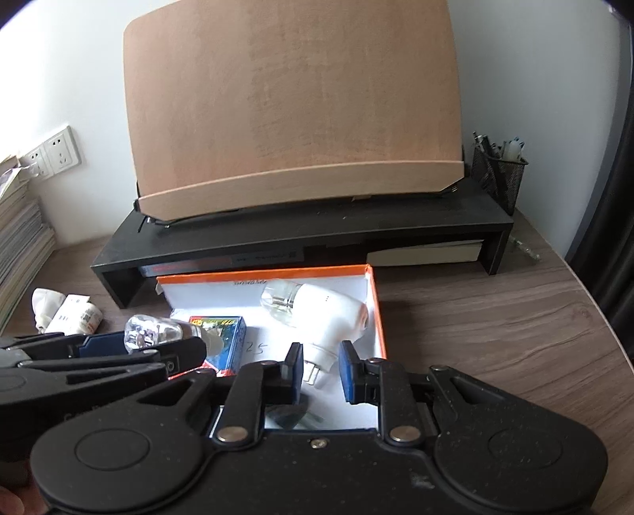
<question>So how far is point 429,260 from point 392,50?
[A] 42.3 cm
[B] 24.4 cm</question>
<answer>[B] 24.4 cm</answer>
<question>distance from point 259,417 to point 366,306?
[A] 40.9 cm
[B] 20.3 cm</question>
<answer>[B] 20.3 cm</answer>
<question>Find the distance between point 390,29 and the camera.
[A] 12.5 cm
[B] 22.5 cm</question>
<answer>[B] 22.5 cm</answer>
<question>which is deeper point 429,260 or point 327,227
[A] point 429,260
[B] point 327,227</question>
<answer>[A] point 429,260</answer>
<question>how much farther is point 392,50 compared to point 259,417
[A] 9.9 cm
[B] 30.2 cm
[C] 5.7 cm
[D] 17.3 cm</question>
<answer>[D] 17.3 cm</answer>
<question>What's the distance to point 230,361 from the camera position?
[A] 55.8 cm
[B] 23.9 cm
[C] 36.5 cm
[D] 85.4 cm</question>
<answer>[B] 23.9 cm</answer>
<question>How far from the camera would you say point 366,306 is?
[A] 3.8 cm
[B] 13.6 cm
[C] 25.9 cm
[D] 7.2 cm</question>
<answer>[C] 25.9 cm</answer>
<question>Compute the norm of the vector from point 327,227 to point 230,361.
[A] 48.5 cm
[B] 15.1 cm
[C] 86.9 cm
[D] 27.0 cm</question>
<answer>[B] 15.1 cm</answer>
